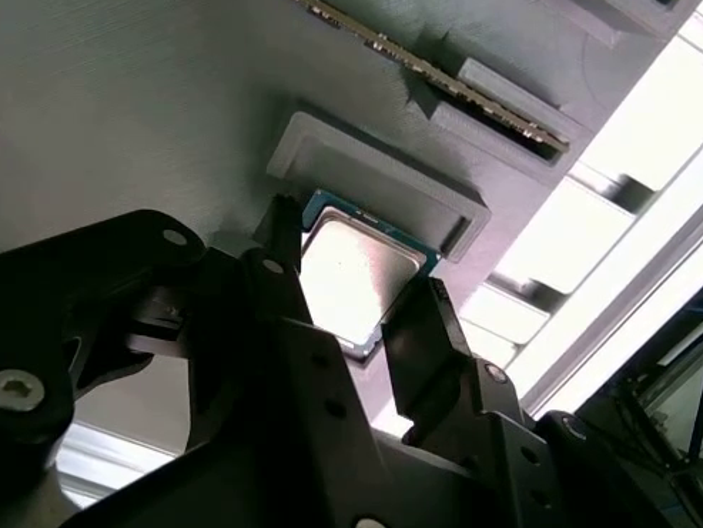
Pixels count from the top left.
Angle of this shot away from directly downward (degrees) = 30
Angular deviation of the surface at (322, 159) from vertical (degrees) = 85
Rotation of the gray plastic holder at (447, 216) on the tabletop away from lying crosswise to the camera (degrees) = 28
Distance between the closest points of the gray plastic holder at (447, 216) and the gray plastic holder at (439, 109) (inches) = 0.5
